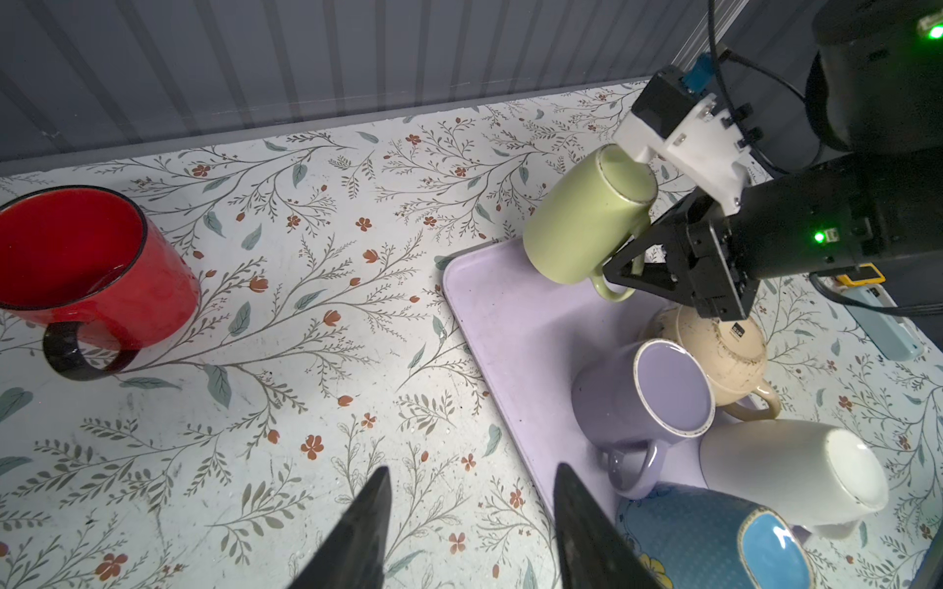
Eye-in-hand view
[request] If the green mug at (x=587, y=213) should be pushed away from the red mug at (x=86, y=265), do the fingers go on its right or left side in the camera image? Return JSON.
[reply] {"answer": "left"}
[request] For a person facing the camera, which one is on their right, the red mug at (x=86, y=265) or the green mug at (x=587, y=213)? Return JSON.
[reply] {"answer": "the red mug"}
